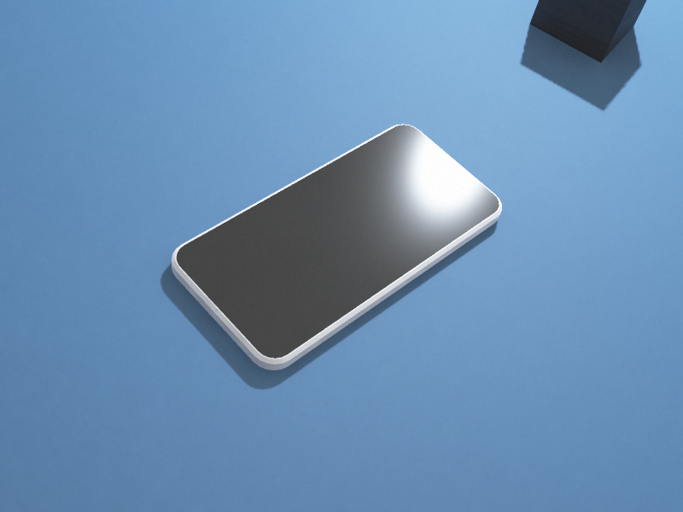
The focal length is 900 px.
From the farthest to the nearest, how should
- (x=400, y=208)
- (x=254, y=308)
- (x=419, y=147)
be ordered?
(x=419, y=147)
(x=400, y=208)
(x=254, y=308)

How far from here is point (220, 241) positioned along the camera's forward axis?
41.0cm

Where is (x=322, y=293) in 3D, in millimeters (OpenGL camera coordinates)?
(-9, -17, -401)

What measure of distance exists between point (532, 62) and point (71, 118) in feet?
0.875

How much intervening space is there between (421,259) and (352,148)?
0.082 meters

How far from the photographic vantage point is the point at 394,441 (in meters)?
0.371

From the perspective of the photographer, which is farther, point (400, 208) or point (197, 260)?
point (400, 208)

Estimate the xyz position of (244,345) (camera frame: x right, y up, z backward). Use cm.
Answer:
(-4.1, -3.8, -38.0)

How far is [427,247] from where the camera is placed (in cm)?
42.7

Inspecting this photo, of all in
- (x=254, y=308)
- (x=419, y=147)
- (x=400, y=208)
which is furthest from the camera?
(x=419, y=147)

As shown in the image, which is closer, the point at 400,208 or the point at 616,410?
the point at 616,410

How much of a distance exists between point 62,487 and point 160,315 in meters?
0.085

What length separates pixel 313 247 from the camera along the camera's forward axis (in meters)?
0.416

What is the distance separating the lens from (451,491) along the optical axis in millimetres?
361

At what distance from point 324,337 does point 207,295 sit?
0.054 metres

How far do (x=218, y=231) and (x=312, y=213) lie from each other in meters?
0.046

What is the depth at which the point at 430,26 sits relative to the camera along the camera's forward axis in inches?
21.42

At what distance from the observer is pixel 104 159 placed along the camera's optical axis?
440 mm

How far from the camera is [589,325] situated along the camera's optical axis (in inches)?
16.66

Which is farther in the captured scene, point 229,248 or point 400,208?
point 400,208

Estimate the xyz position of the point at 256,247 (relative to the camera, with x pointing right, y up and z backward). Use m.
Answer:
(-0.039, 0.004, -0.411)

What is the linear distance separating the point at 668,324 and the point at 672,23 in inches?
9.69

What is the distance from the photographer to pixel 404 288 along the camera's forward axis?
1.377 feet
